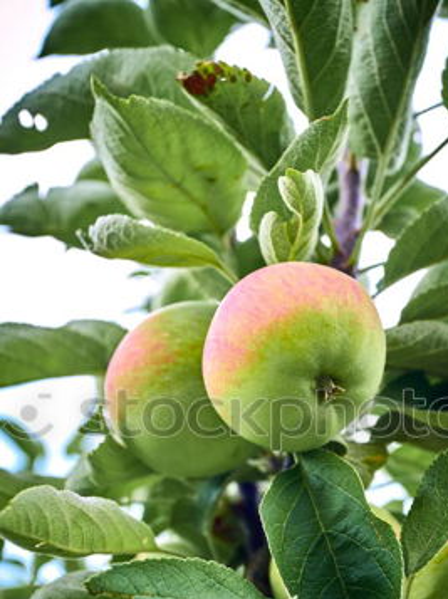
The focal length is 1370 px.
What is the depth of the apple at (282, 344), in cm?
47.7
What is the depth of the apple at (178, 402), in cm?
54.1
